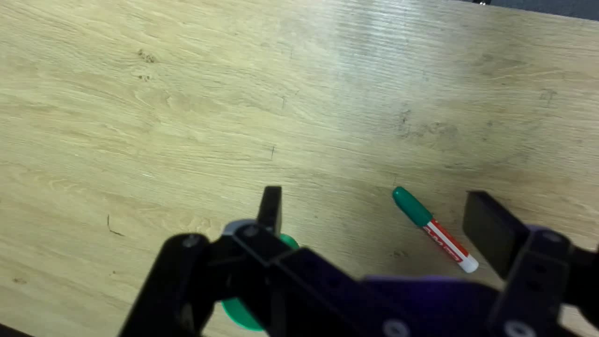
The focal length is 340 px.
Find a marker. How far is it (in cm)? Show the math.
Location: (435, 230)
Opposite edges: (394, 188), (474, 271)
Size in pixels = √((474 - 394)² + (271 - 188)²) = 115 px
Real size ≈ 13.2 cm
Depth = focal length · real size / size in pixels = 340 · 13.2 / 115 = 39.0 cm
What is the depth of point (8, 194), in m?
0.549
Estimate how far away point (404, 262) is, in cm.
42.6
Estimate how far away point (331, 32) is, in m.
0.379
